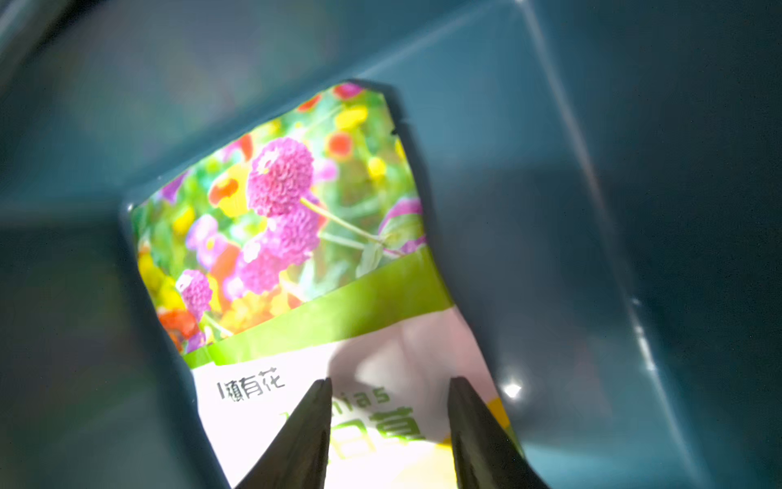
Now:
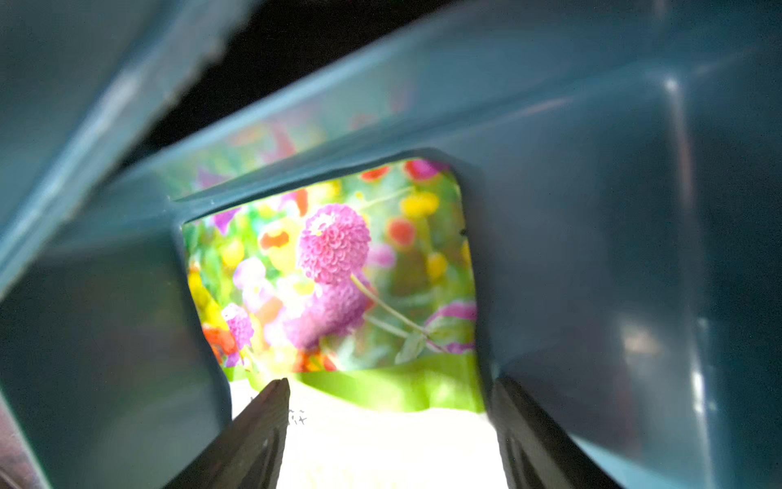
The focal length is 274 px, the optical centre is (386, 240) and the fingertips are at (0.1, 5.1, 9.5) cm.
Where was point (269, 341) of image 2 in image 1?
[229, 297]
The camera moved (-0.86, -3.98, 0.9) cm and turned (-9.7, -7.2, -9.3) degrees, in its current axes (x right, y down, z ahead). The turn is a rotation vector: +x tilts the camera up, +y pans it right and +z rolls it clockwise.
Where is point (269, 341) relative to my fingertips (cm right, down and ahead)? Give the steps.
Match in image 1: (229, 297)
Lens distortion: small
With the camera's turn undone = (229, 297) rotated by (9.7, 7.2, 9.3) degrees = (271, 227)
Disparity in y = 227 - 341 = -114 px
Pixels from centre = 227 - 240 = -13 px
Depth = (focal length * move down - pixels from centre * move ahead) / disparity = (274 * (-3.98) - (-13) * 0.9) / (-114) = (-1090.52 - (-11.7)) / (-114) = -1078.82 / (-114) = 9.5 cm
Right of the camera ≈ -4.0 cm
Down from the camera ≈ 3.3 cm
Offset = (right, down, depth) - fingertips = (-4.0, 3.3, 9.5) - (0.1, 5.1, 9.5) = (-4.1, -1.8, 0.0) cm
Between the fingers? maybe
